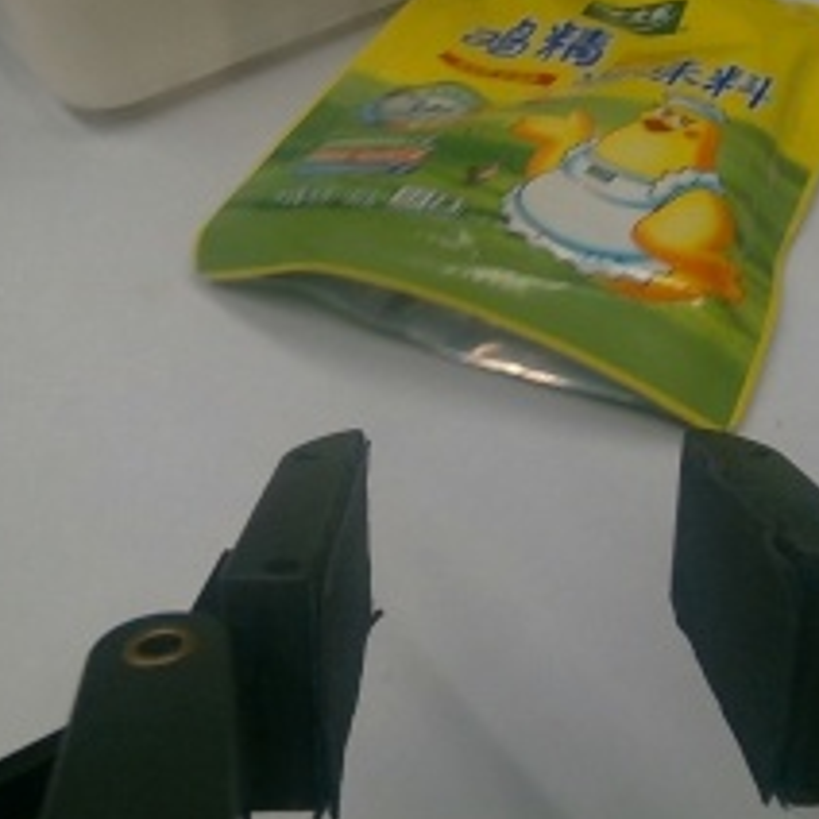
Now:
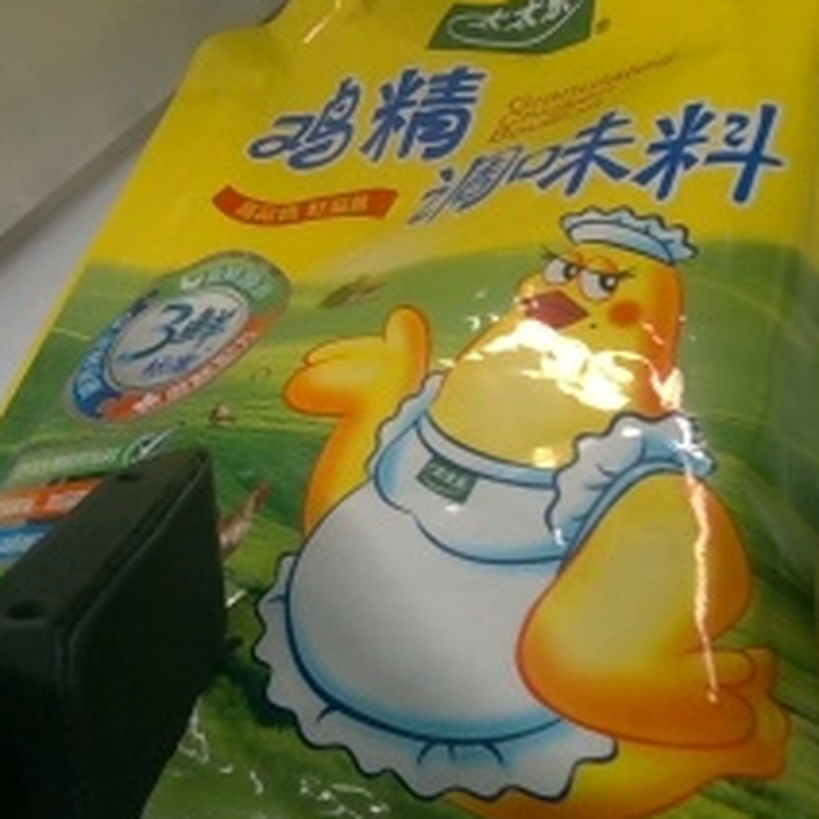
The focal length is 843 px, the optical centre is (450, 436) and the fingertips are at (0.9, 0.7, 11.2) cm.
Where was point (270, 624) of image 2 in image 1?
[508, 203]
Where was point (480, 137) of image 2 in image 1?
[609, 62]
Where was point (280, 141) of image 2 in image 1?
[480, 39]
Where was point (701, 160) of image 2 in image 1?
[734, 88]
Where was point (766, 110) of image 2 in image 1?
[768, 78]
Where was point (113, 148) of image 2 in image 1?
[338, 27]
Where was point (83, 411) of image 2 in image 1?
[368, 126]
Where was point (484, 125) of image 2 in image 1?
[612, 57]
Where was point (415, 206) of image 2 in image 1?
[569, 84]
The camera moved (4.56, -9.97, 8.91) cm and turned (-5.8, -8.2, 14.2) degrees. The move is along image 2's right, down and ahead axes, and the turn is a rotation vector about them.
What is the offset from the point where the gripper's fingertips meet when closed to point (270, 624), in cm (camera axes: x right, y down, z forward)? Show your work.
Match in image 1: (508, 203)
Lens distortion: small
With the camera's turn undone = (508, 203) rotated by (5.8, 8.2, -14.2) degrees = (561, 81)
Shift in y = 81 - 624 = -543 px
Pixels from centre = 81 - 436 = -355 px
Depth = (focal length * move down - pixels from centre * move ahead) / shift = (843 * (-9.97) - (-355) * 8.91) / (-543) = (-8404.71 - (-3163.05)) / (-543) = -5241.66 / (-543) = 9.7 cm
Right of the camera = (x - centre x) * depth / focal length = (270 - 450) * 9.7 / 843 = -2.1 cm
Down from the camera = (y - centre y) * depth / focal length = (624 - 436) * 9.7 / 843 = 2.2 cm
Offset = (right, down, depth) - fingertips = (-2.1, 2.2, 9.7) - (0.9, 0.7, 11.2) = (-3.0, 1.5, -1.5) cm
Between the fingers? maybe
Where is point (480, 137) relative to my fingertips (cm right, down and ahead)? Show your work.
Match in image 1: (609, 62)
Lens distortion: small
With the camera's turn undone = (609, 62) rotated by (5.8, 8.2, -14.2) degrees = (632, -105)
Shift in y = -105 - 137 = -242 px
Pixels from centre = -105 - 436 = -541 px
Depth = (focal length * move down - pixels from centre * move ahead) / shift = (843 * (-9.97) - (-541) * 8.91) / (-242) = (-8404.71 - (-4820.31)) / (-242) = -3584.4 / (-242) = 14.8 cm
Right of the camera = (x - centre x) * depth / focal length = (480 - 450) * 14.8 / 843 = 0.5 cm
Down from the camera = (y - centre y) * depth / focal length = (137 - 436) * 14.8 / 843 = -5.2 cm
Offset = (right, down, depth) - fingertips = (0.5, -5.2, 14.8) - (0.9, 0.7, 11.2) = (-0.4, -5.9, 3.6) cm
Between the fingers? no
